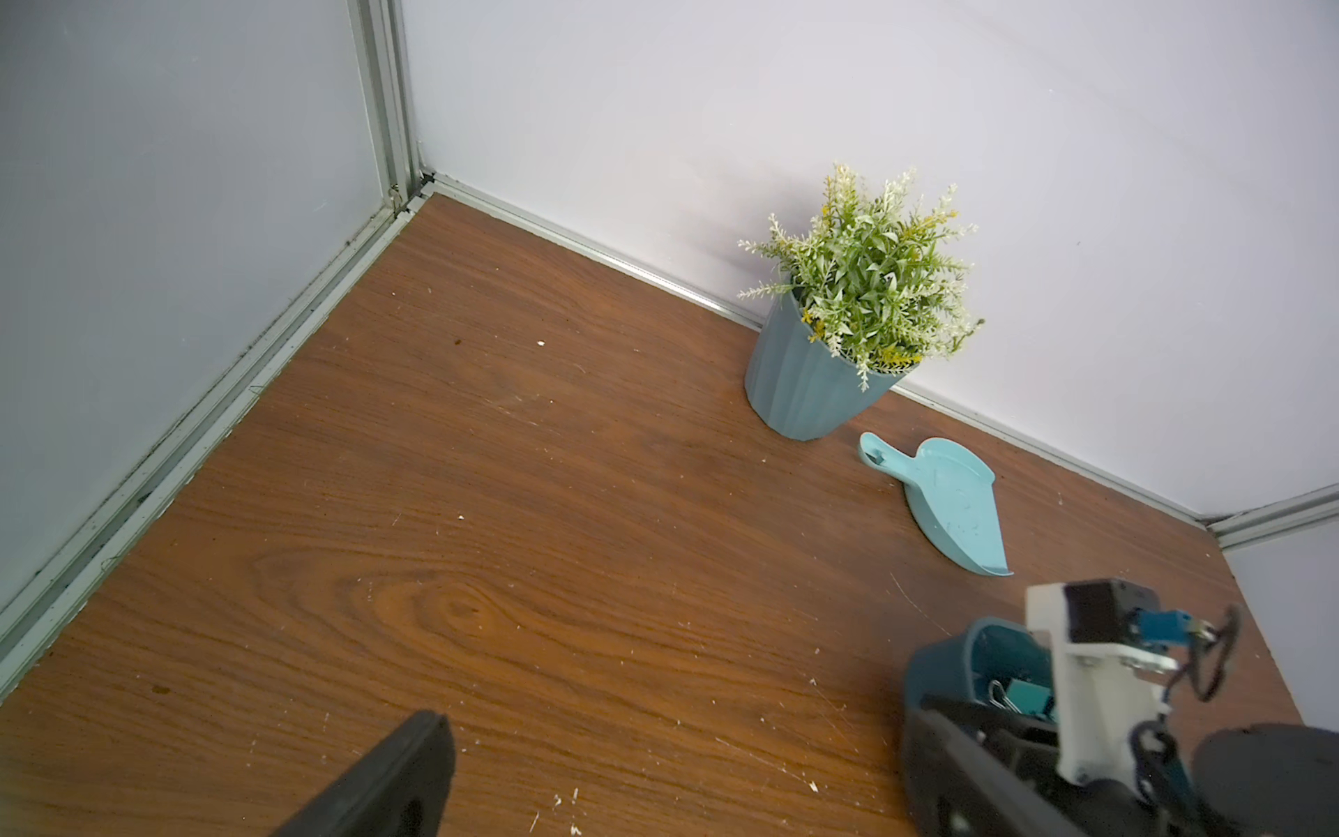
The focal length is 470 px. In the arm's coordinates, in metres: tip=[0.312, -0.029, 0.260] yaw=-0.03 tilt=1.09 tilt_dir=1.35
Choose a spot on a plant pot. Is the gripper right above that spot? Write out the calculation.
Plant pot: at (802, 385)
Going straight down, the gripper lands at: (532, 757)
Gap right in the image ≈ 0.185 m
Gap up in the image ≈ 0.263 m
Image right, in the arm's axes = (cos(yaw), sin(yaw)) = (cos(-0.03), sin(-0.03)) = (1.000, -0.030)
Image up, in the arm's axes = (-sin(yaw), cos(yaw)) = (0.030, 1.000)
Move = gap right × image right + gap up × image up = 0.185 × (1.000, -0.030) + 0.263 × (0.030, 1.000) = (0.193, 0.257) m
New position = tip + move = (0.312, -0.029) + (0.193, 0.257) = (0.505, 0.228) m
Distance to move = √(0.193² + 0.257²) = 0.321 m
Lined up (within 0.02 m)? 0.321 ≥ 0.02, so no
